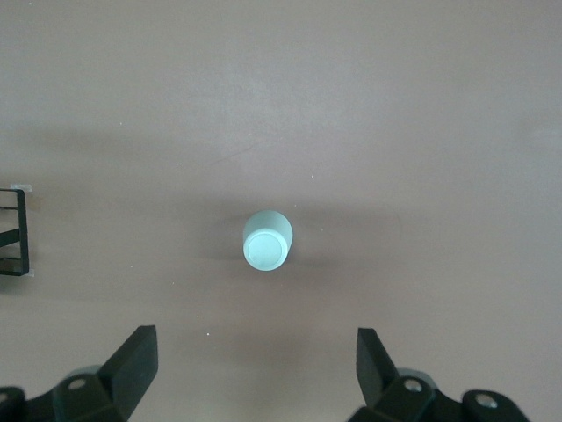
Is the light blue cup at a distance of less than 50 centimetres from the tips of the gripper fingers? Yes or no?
yes

